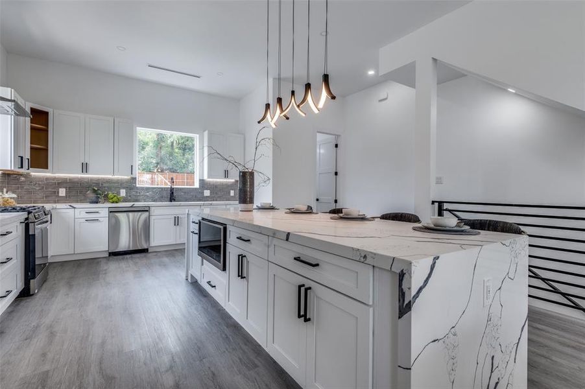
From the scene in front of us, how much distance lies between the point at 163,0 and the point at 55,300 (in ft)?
10.8

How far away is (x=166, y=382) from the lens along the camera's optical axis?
163 cm

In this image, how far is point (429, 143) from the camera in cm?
330

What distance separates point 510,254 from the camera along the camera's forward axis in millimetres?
1324

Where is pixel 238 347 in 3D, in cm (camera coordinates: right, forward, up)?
(-38, 199, -109)

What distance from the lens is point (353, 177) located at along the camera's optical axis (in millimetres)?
5723

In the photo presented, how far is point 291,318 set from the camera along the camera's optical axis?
5.01ft

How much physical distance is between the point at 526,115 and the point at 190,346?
4.33 m

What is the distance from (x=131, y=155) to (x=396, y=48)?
4565mm

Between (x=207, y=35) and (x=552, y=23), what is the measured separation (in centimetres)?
367

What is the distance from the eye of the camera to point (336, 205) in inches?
237

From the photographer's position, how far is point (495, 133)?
3715 millimetres

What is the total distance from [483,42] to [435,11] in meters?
0.65

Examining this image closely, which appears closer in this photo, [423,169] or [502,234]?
[502,234]

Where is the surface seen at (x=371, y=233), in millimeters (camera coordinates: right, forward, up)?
(421, 1500, -209)

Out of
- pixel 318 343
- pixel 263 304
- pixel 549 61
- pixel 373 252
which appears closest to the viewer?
pixel 373 252

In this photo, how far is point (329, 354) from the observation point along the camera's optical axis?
4.11 feet

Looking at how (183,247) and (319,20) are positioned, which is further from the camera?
(183,247)

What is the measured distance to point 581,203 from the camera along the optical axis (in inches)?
116

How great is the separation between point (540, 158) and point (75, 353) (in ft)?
15.8

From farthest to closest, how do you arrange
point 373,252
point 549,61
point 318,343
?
point 549,61 > point 318,343 > point 373,252

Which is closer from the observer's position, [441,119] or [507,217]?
[507,217]

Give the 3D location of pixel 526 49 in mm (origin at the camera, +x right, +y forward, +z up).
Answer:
(2189, 2625, 1354)
